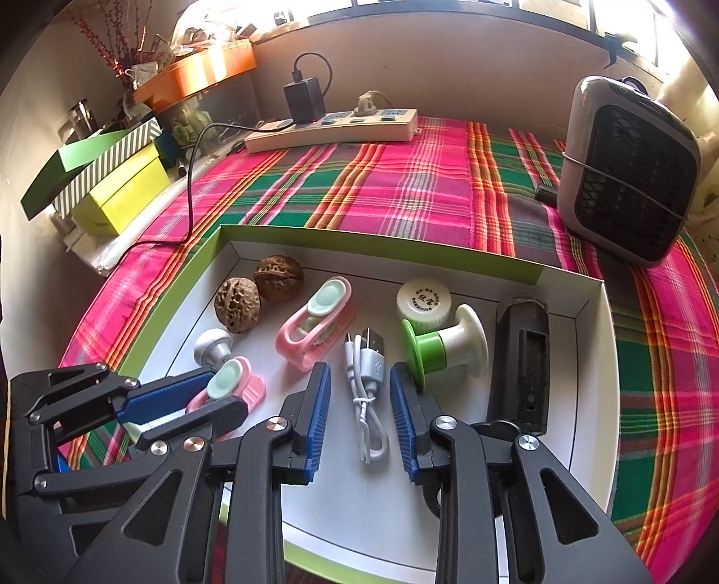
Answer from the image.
Give me the width of the pink clip near <315, 335>, please.
~26 mm
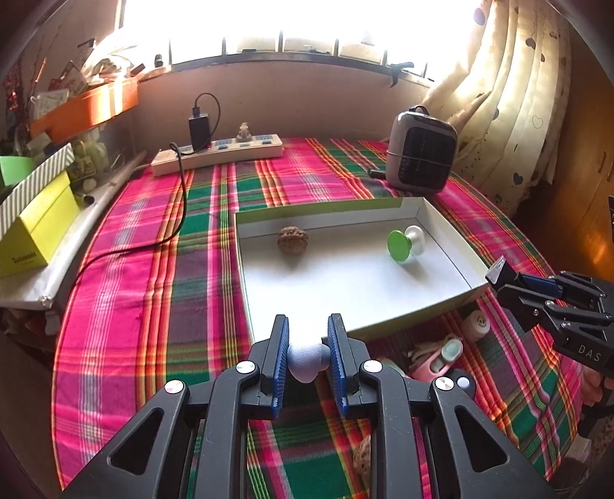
Give me the width of the walnut near <292, 241>, please.
~30 mm
